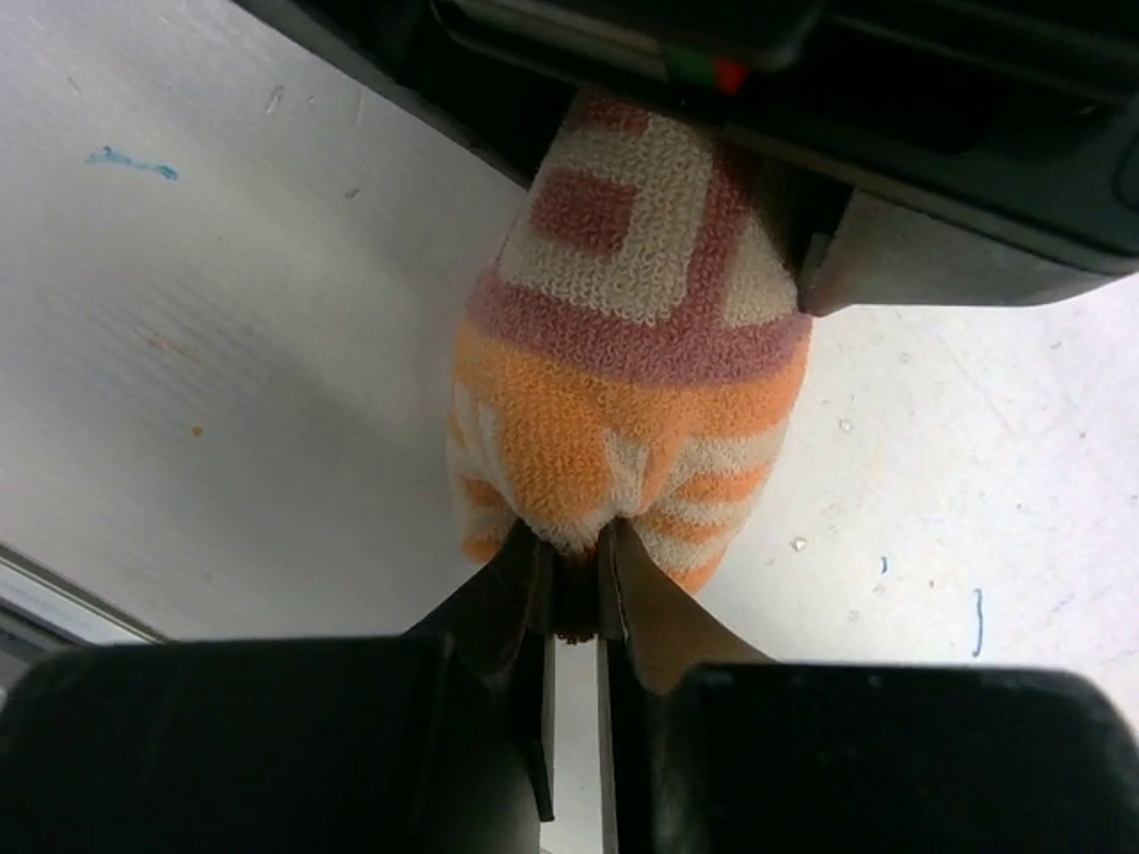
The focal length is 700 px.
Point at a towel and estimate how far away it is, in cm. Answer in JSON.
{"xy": [630, 347], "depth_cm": 10.4}
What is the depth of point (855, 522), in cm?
20.2
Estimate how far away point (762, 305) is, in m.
0.105
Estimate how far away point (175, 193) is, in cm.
14.3
